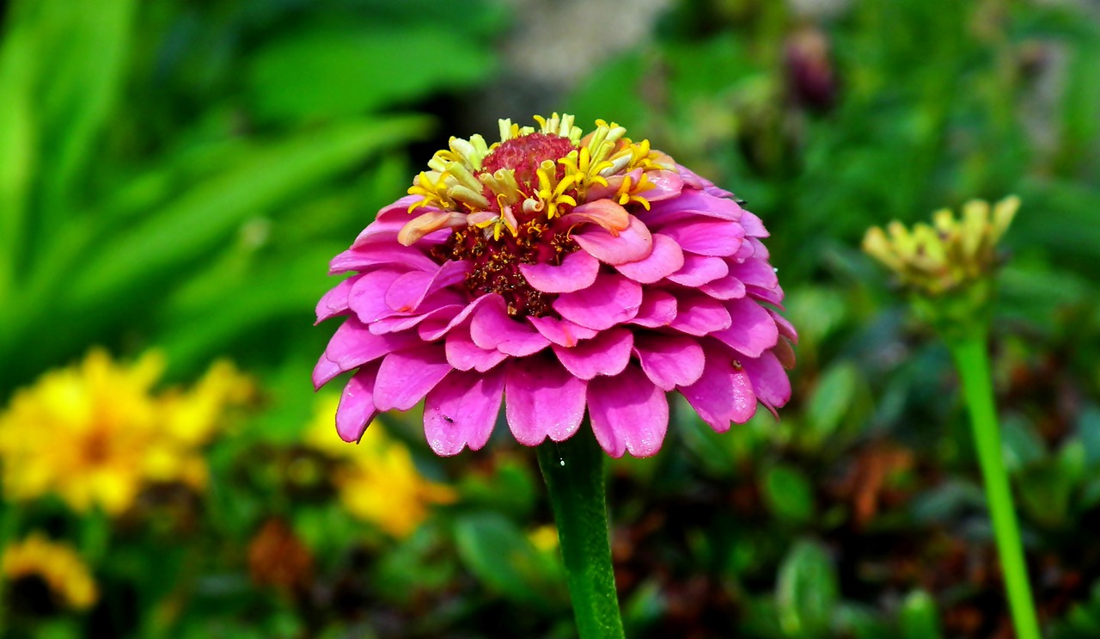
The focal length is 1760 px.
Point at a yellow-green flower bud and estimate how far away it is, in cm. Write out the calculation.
Location: (947, 261)
Edges: (904, 285), (1018, 207)
Apparent size = sqrt((1018 - 904)**2 + (285 - 207)**2) = 138 px
Physical size ~ 2.2 cm
Distance = focal length * physical size / apparent size = 1760 * 2.2 / 138 = 28.1 cm
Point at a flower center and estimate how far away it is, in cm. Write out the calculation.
Location: (527, 199)
Edges: (401, 243), (661, 153)
Apparent size = sqrt((661 - 401)**2 + (243 - 153)**2) = 275 px
Physical size ~ 3.7 cm
Distance = focal length * physical size / apparent size = 1760 * 3.7 / 275 = 23.7 cm
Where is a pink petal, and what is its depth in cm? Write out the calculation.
Location: (381, 258)
Edges: (329, 262), (433, 260)
Apparent size = sqrt((433 - 329)**2 + (262 - 260)**2) = 104 px
Physical size ~ 1.4 cm
Distance = focal length * physical size / apparent size = 1760 * 1.4 / 104 = 23.7 cm
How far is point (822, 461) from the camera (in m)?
0.341
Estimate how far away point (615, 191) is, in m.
0.235
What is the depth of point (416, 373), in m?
0.226
